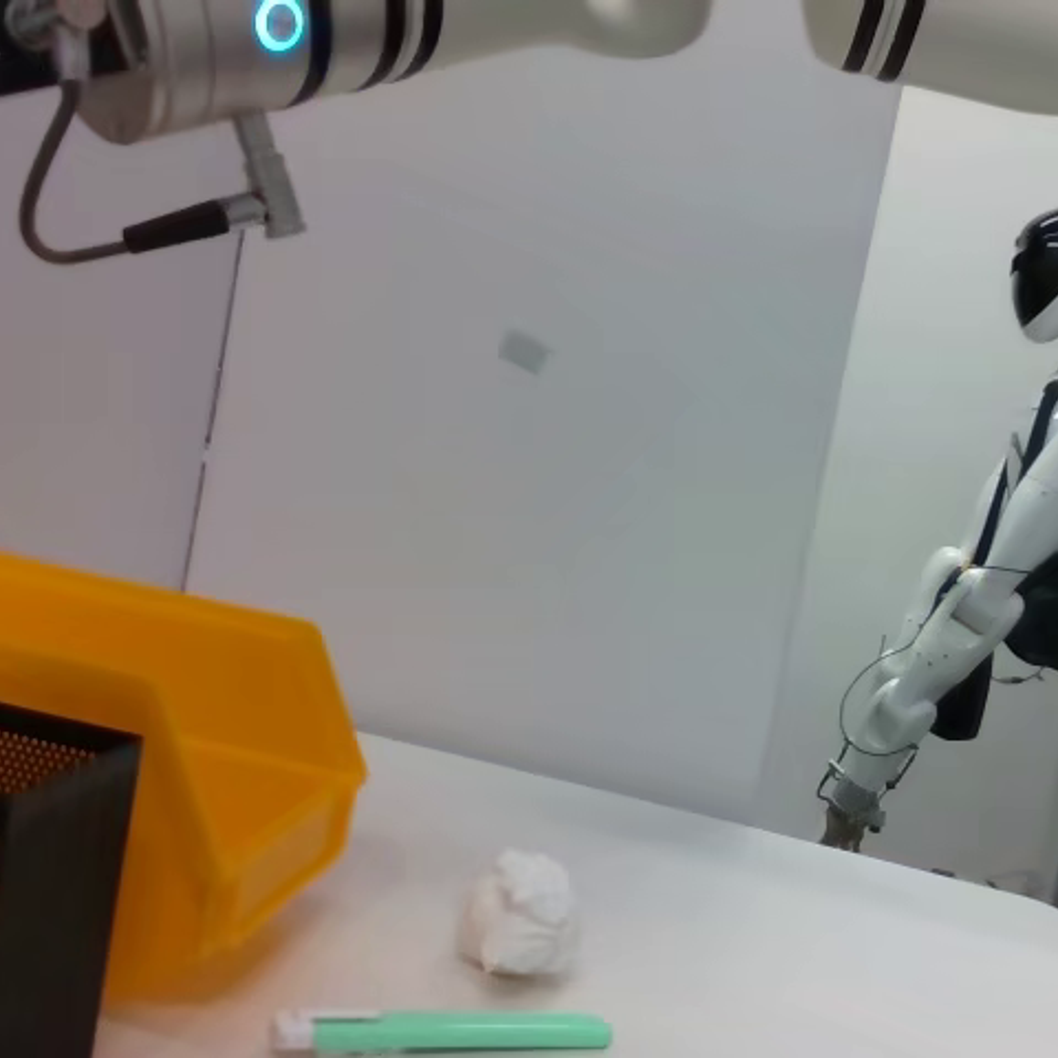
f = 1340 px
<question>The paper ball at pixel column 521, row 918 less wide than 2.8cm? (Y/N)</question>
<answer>N</answer>
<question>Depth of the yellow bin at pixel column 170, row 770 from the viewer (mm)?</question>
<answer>434mm</answer>
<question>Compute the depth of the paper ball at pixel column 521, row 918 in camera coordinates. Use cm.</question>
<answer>53.9cm</answer>
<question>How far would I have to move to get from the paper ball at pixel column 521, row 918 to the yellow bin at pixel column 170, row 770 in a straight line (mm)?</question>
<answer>165mm</answer>
